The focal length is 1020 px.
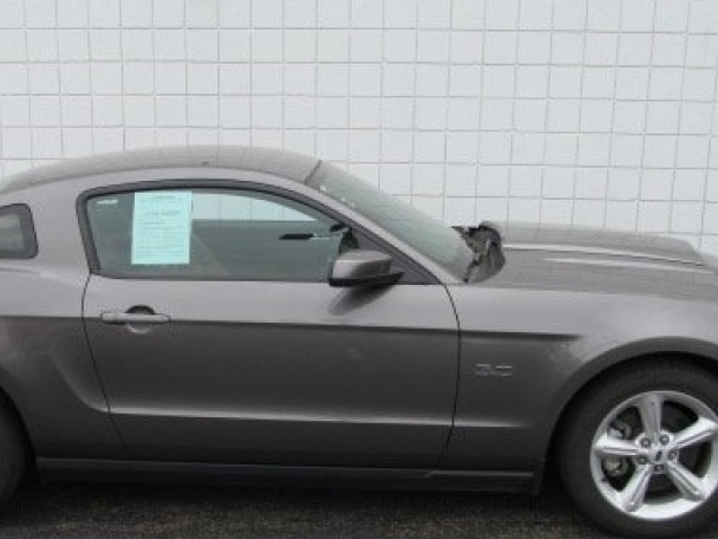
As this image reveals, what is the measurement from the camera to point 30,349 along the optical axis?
3.81m

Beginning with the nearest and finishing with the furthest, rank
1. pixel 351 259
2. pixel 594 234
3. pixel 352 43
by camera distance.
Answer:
pixel 351 259 < pixel 594 234 < pixel 352 43

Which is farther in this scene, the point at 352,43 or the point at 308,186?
the point at 352,43

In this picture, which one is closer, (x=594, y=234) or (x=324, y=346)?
(x=324, y=346)

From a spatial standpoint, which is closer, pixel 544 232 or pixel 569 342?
pixel 569 342

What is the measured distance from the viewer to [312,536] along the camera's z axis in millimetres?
4038

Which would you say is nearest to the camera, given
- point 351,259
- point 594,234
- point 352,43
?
point 351,259

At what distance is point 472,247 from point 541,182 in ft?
7.76

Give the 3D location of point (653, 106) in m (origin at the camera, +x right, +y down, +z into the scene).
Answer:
(1.90, -1.05, 6.78)

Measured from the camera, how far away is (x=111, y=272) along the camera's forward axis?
389cm

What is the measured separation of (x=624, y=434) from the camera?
13.1 feet

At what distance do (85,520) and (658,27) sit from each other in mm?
4726

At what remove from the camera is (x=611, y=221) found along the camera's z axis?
6.92 m

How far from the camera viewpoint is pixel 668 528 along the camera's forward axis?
400 cm

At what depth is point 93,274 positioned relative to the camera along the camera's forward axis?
3883 mm

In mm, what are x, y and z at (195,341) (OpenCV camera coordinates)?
(-619, 270, 3802)

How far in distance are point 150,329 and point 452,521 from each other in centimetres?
148

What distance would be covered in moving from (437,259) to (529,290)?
0.38 meters

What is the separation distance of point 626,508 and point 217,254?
73.2 inches

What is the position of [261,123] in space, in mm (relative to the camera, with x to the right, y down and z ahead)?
(-644, -960, 6695)

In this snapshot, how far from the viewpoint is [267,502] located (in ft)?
14.2

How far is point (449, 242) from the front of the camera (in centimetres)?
444

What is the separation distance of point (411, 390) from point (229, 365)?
2.28ft
